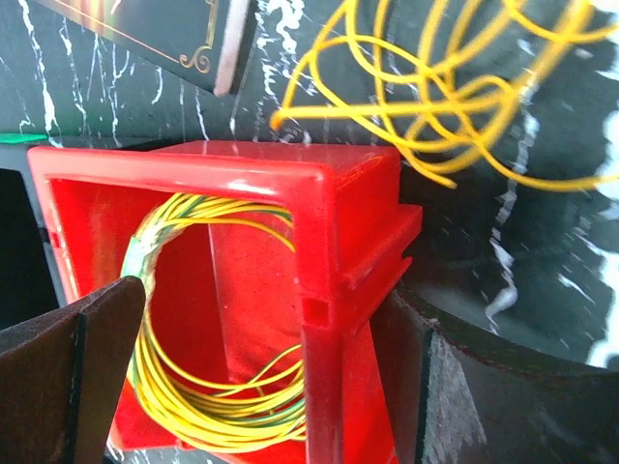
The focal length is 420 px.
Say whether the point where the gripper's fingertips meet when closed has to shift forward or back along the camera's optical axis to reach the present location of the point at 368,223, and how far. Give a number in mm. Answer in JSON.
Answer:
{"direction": "back", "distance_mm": 24}

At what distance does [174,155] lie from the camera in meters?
0.114

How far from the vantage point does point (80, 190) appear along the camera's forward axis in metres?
0.150

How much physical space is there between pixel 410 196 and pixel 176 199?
0.293 feet

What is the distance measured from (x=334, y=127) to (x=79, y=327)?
116 millimetres

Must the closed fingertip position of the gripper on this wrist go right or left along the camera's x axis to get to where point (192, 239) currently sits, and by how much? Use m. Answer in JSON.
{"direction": "left", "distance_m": 0.037}

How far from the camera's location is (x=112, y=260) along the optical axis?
16.7cm

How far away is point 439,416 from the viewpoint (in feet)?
0.294

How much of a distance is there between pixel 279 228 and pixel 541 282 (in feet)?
0.334

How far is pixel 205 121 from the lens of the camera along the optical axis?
7.85 inches

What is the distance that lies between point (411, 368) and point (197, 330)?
13.4cm

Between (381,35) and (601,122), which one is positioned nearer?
(601,122)

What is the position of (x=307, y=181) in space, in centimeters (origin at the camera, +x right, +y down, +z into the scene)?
(-0.1, -1.1, 9.3)

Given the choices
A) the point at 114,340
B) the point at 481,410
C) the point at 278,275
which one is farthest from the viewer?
the point at 278,275

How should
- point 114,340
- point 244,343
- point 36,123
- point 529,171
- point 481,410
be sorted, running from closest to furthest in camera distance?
point 481,410 < point 114,340 < point 529,171 < point 244,343 < point 36,123

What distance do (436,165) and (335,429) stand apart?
0.310 ft

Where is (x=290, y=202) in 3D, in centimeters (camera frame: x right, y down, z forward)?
(-0.5, -0.7, 9.7)

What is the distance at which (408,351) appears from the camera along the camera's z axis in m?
0.109

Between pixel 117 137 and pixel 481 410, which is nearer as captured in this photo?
pixel 481 410

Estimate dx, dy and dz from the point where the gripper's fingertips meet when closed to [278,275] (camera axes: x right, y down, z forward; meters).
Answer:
(0.005, 0.001, 0.049)

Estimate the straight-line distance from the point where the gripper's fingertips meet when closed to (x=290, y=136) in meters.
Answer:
0.068

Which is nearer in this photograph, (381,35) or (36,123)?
(381,35)

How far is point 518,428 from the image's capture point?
2.47 inches

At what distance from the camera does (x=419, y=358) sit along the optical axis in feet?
0.331

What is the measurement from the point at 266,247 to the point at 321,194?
0.349 feet

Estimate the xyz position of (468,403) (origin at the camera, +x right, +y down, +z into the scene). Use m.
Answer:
(0.028, 0.031, 0.077)

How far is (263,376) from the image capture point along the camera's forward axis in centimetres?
22.0
